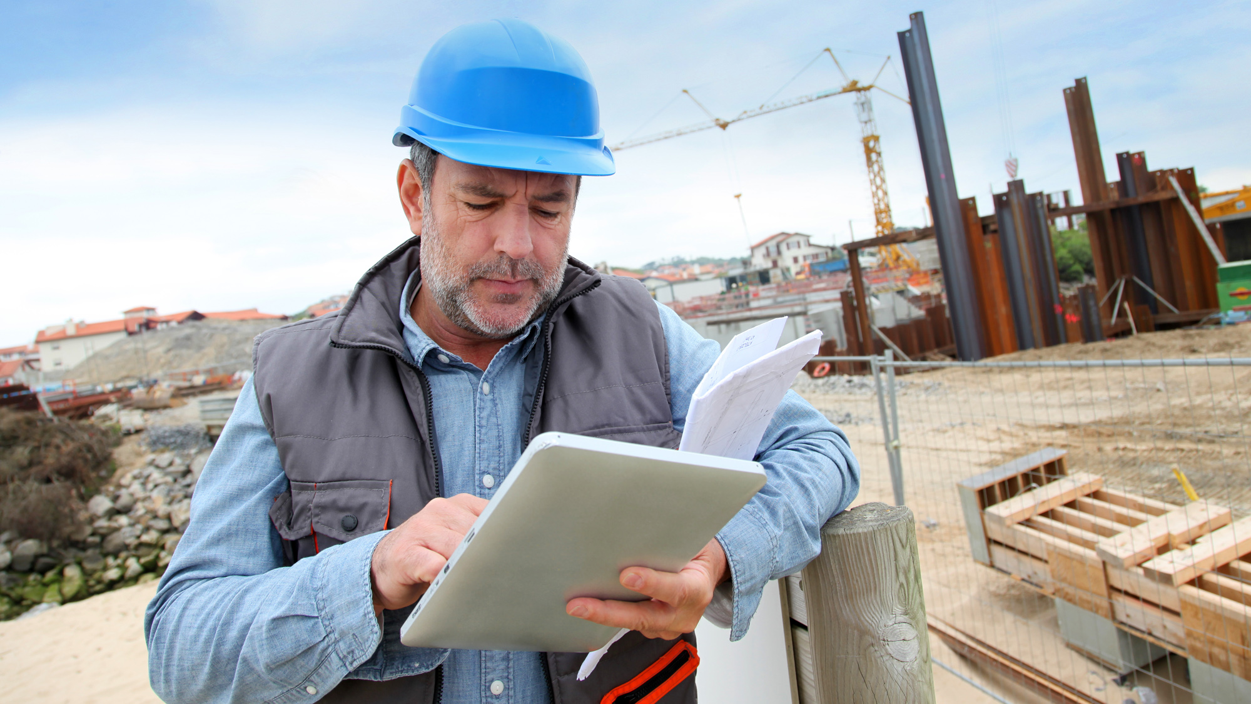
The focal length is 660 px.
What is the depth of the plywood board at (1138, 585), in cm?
338.3
